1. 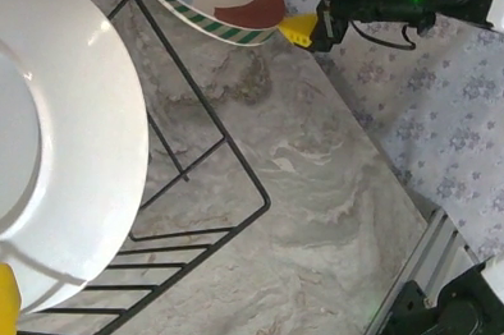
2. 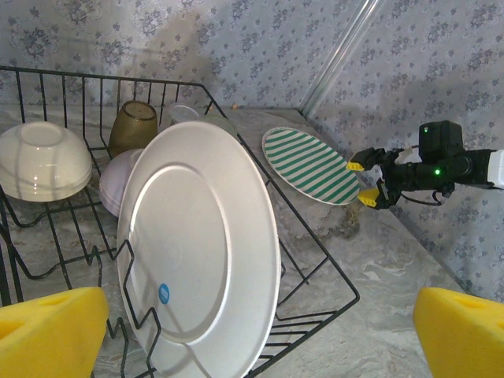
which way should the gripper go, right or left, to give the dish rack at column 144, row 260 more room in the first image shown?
Right
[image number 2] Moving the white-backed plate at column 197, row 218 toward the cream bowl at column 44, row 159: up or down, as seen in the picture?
Up
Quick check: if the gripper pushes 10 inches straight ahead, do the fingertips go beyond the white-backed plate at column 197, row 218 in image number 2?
Yes
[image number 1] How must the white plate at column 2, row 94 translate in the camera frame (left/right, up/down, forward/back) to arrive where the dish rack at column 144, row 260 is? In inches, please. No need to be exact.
1 inch right, 5 inches down, 6 inches forward
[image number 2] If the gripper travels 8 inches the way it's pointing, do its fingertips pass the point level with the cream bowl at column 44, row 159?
No
